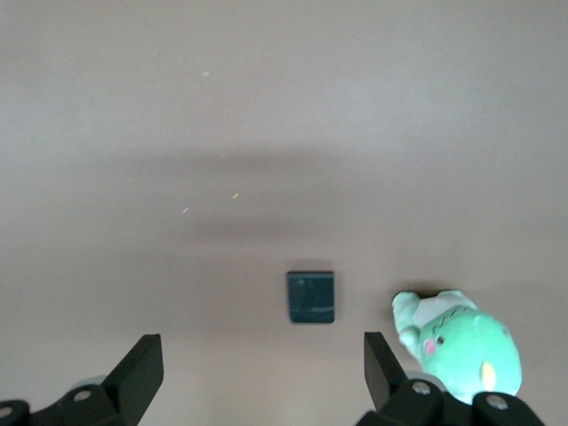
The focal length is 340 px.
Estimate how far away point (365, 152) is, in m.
0.483
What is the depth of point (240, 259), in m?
0.542
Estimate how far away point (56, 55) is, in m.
0.499
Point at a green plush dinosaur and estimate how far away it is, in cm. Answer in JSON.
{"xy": [460, 345], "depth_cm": 36.3}
